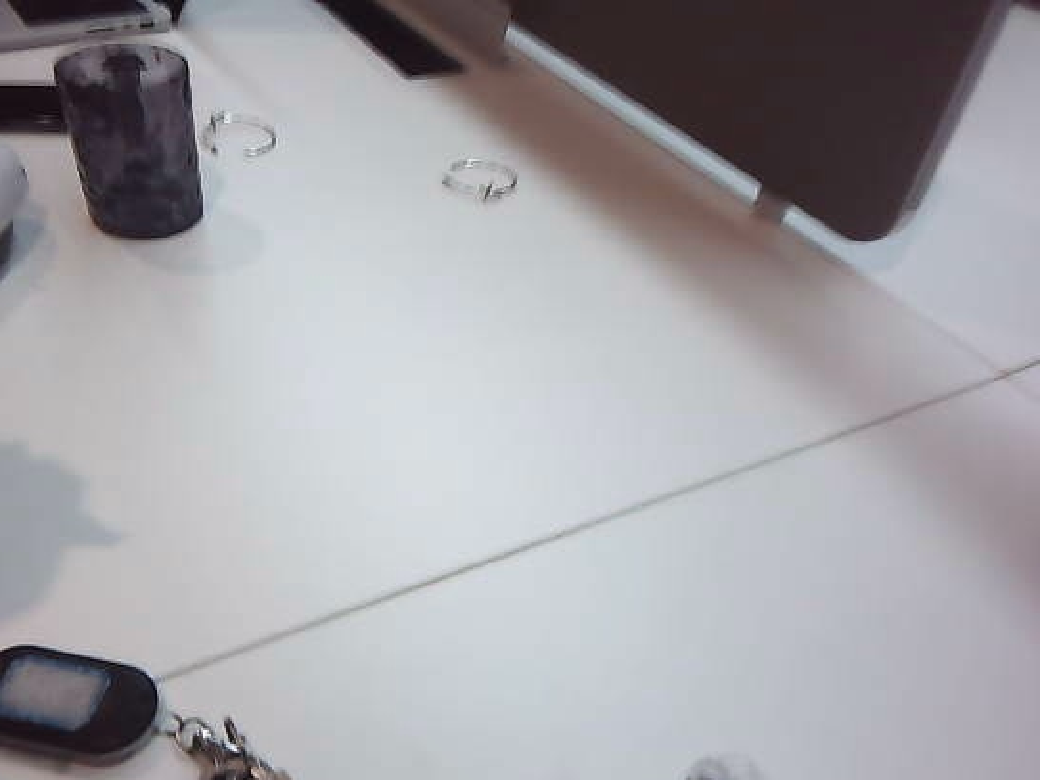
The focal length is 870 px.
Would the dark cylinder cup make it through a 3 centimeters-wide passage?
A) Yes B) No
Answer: B
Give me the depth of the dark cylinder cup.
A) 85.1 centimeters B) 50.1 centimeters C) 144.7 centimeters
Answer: B
